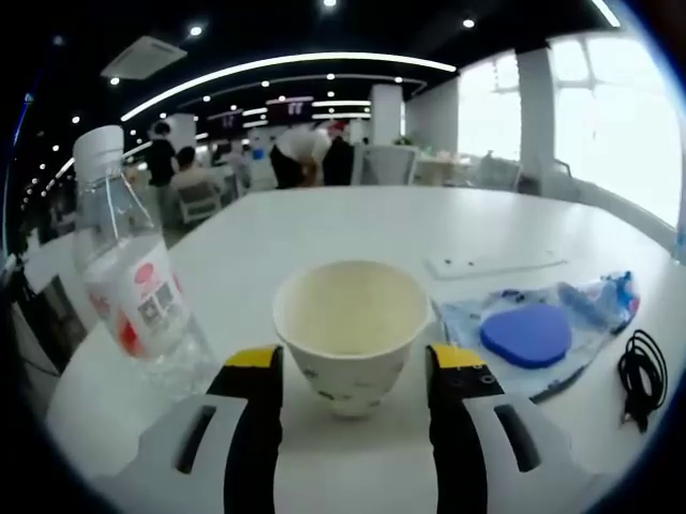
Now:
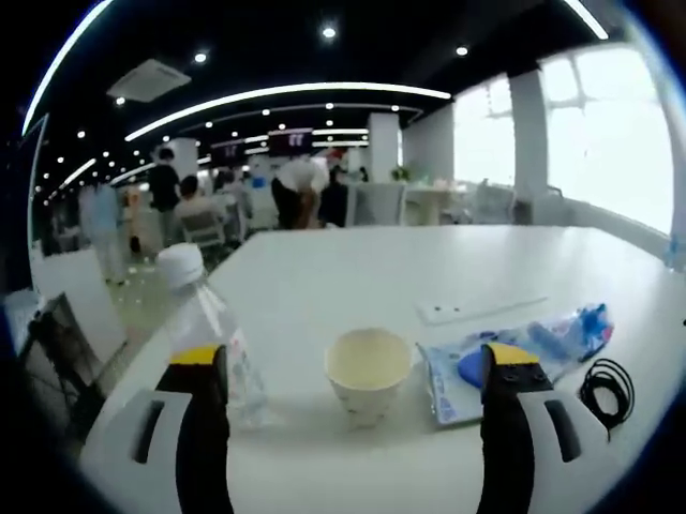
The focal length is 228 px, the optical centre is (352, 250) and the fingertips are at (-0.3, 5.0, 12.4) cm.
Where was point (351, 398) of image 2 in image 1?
[322, 373]
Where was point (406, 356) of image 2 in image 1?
[421, 303]
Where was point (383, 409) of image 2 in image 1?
[379, 391]
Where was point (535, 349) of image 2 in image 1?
[568, 314]
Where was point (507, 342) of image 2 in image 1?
[534, 303]
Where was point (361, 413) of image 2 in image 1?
[342, 398]
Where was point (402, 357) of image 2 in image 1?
[415, 304]
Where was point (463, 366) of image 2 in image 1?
[486, 330]
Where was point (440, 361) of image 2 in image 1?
[457, 321]
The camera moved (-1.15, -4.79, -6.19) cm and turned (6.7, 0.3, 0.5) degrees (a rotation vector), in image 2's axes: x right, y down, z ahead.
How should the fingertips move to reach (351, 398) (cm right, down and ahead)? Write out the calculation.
Match in image 1: (322, 373)
Lens distortion: large, but it mostly cancels out here
Corrected for the turn = (322, 373) rotated by (-6.7, -0.3, -0.5) degrees = (320, 410)
Parallax in x = 320 - 351 = -31 px
Pixels from centre = 320 - 352 = -32 px
Depth = (focal length * move right - pixels from centre * move ahead) / parallax = (228 * (-1.15) - (-32) * (-6.19)) / (-31) = (-262.2 - 198.08) / (-31) = -460.28 / (-31) = 14.8 cm
Right of the camera ~ -0.1 cm
Down from the camera ~ 11.4 cm
Offset = (right, down, depth) - fingertips = (-0.1, 11.4, 14.8) - (-0.3, 5.0, 12.4) = (0.2, 6.4, 2.4) cm
Would the fingertips close on that exact spot? no
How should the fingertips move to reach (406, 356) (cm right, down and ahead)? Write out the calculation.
Match in image 1: (421, 303)
Lens distortion: too large to triangulate
Depth by eye ~ 16.1 cm
Right of the camera ~ 4.3 cm
Down from the camera ~ 8.3 cm
Offset = (right, down, depth) - fingertips = (4.3, 8.3, 16.1) - (-0.3, 5.0, 12.4) = (4.6, 3.3, 3.7) cm
Would the fingertips close on that exact spot? no
